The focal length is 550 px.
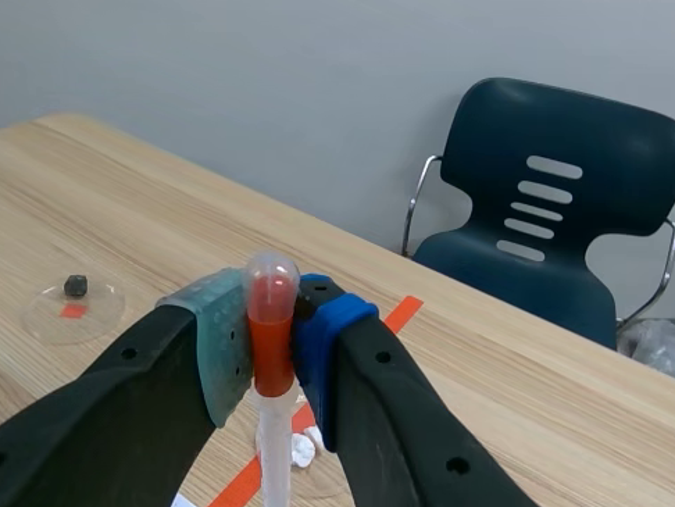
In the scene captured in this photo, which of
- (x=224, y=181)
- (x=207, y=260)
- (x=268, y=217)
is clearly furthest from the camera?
(x=224, y=181)

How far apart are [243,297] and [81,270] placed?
0.52 metres

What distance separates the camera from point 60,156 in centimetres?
75.7

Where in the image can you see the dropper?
(271,478)

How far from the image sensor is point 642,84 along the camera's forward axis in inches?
46.06

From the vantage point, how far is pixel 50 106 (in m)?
1.12

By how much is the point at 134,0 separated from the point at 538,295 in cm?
97.6

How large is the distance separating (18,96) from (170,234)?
712 mm

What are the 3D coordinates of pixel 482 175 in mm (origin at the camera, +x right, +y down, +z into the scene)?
(304, -162, 1158)

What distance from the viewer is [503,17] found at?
1.07m

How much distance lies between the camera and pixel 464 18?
1.07m

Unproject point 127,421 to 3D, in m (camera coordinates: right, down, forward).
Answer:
(-0.030, 0.024, 0.075)

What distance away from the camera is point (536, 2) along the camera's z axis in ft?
3.46

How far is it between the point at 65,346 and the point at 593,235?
3.438 ft

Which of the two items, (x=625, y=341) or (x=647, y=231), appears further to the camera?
(x=625, y=341)

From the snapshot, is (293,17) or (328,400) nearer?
(328,400)

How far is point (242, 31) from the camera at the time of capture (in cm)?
105.6

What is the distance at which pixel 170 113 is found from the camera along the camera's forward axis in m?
1.15
